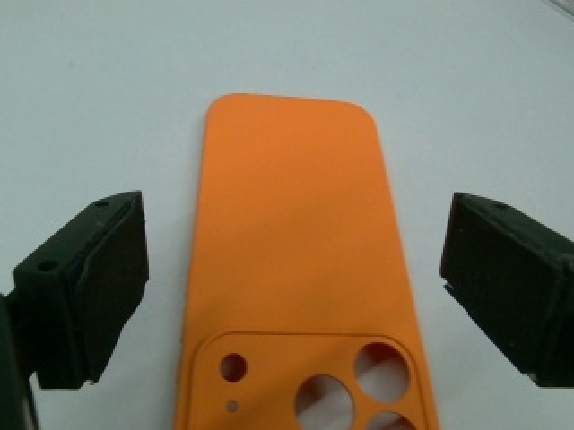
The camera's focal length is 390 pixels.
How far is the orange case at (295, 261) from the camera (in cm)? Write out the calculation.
True size ≈ 7.4 cm
Opposite edges: (191, 261), (404, 261)
Size in the image = 404 - 191 = 213 px
Distance = focal length * true size / size in the image = 390 * 7.4 / 213 = 13.5 cm
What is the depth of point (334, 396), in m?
0.12
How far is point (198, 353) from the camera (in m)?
0.11
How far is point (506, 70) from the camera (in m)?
0.23
